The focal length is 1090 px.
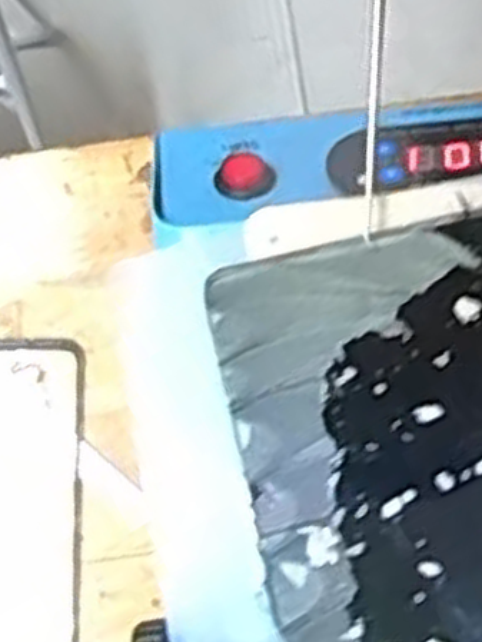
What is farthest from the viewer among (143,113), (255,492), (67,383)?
(143,113)

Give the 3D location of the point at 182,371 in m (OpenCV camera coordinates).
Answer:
(-0.012, 0.011, 0.234)

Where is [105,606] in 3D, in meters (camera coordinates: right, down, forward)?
(-0.044, 0.092, 0.356)

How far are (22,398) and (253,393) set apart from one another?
6.15 inches

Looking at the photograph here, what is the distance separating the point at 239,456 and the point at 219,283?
1.43 inches

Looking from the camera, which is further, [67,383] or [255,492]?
[67,383]

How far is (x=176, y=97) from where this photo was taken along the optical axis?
1102 mm

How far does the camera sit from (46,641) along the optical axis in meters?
0.354

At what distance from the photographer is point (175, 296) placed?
235 millimetres

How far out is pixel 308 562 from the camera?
0.222 m

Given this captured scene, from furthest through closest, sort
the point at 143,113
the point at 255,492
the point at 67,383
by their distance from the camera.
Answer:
the point at 143,113
the point at 67,383
the point at 255,492

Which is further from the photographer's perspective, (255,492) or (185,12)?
(185,12)

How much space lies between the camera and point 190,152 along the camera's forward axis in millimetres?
323

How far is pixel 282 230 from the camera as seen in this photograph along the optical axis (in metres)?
0.234

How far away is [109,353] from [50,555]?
6.8cm

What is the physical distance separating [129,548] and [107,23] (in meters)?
0.849

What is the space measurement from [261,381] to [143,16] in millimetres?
956

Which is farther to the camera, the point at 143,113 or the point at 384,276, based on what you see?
the point at 143,113

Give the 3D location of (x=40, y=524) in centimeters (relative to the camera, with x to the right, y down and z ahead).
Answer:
(-6.5, 6.6, 36.0)

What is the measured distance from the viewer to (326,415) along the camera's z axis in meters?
0.227

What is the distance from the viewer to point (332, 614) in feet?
0.728

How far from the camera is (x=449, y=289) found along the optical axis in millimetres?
229

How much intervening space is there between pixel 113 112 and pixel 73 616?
0.796 meters
